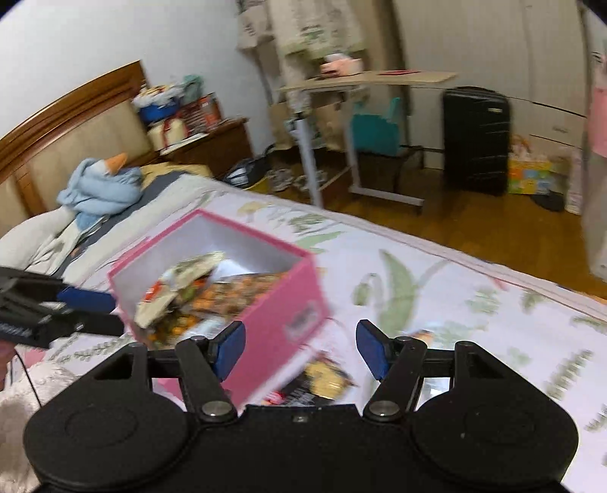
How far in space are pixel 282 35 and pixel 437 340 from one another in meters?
1.437

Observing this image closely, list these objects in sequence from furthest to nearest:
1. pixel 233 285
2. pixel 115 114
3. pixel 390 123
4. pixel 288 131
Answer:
pixel 288 131
pixel 390 123
pixel 115 114
pixel 233 285

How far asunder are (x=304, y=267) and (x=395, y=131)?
1.365m

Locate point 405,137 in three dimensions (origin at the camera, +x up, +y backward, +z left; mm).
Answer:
(719, -1409, -602)

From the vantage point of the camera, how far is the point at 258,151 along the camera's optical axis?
1885 mm

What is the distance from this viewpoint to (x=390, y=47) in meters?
1.214

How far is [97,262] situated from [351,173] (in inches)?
45.76

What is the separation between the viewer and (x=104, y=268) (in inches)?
26.07

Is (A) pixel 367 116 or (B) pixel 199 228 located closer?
(B) pixel 199 228

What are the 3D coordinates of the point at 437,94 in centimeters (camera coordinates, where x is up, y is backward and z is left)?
(90.6, -117.8, -74.1)

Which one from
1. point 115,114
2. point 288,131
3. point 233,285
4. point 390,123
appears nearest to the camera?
point 233,285

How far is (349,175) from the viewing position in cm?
133.5

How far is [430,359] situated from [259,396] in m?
0.271

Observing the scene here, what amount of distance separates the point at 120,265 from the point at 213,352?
420 mm

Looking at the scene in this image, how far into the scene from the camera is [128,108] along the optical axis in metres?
1.079

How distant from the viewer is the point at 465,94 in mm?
967

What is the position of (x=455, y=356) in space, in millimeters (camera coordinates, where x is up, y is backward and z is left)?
(-30, -79, -51)

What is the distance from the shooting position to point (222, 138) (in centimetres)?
128.0

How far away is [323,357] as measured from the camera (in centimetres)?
32.6

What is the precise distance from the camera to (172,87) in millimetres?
1133

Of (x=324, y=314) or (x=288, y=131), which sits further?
(x=288, y=131)

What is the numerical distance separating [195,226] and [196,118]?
3.620ft

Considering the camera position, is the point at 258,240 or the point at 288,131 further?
the point at 288,131
